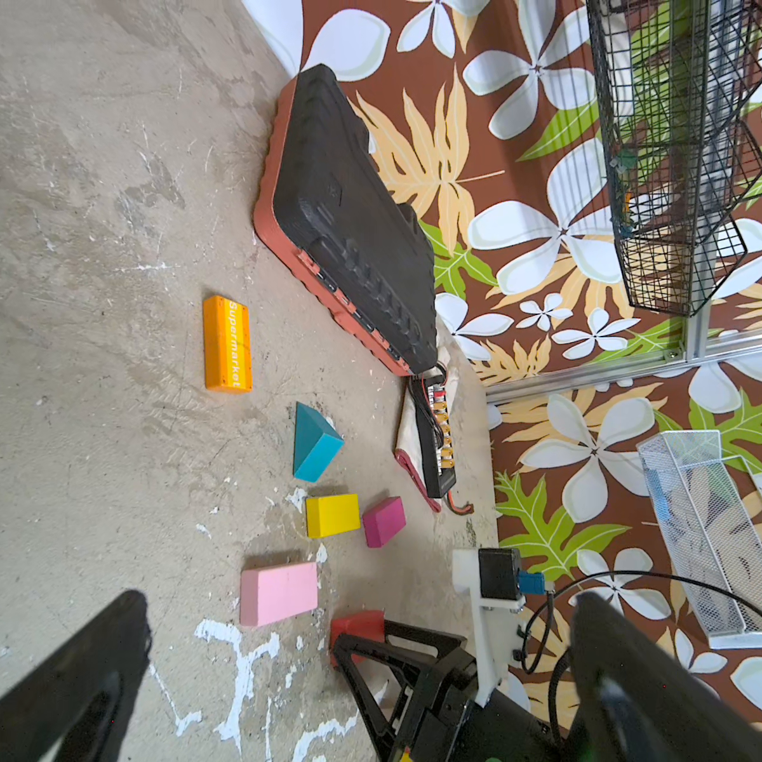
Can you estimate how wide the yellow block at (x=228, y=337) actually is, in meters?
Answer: Roughly 0.029 m.
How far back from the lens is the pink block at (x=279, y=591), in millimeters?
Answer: Roughly 275 mm.
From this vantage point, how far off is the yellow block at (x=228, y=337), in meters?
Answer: Roughly 0.282 m.
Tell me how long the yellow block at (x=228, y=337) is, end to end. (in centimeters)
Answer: Roughly 5.9 cm.
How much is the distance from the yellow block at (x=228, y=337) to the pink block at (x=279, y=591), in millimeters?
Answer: Roughly 158 mm.
